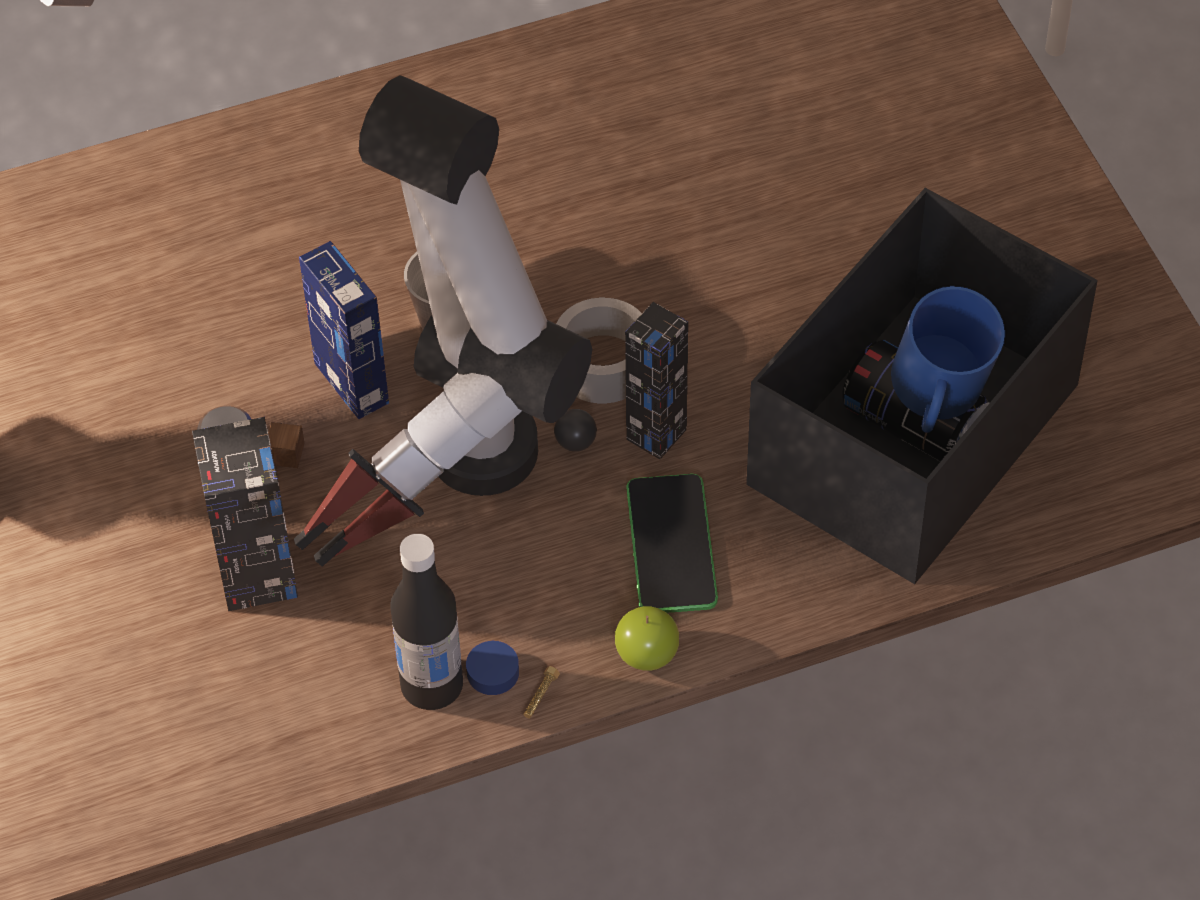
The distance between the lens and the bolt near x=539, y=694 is 2.91 m.
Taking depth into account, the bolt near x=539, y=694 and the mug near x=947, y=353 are 0.53 m apart.
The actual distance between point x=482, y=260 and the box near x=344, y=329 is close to 0.37 m.
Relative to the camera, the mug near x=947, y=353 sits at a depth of 3.03 m.
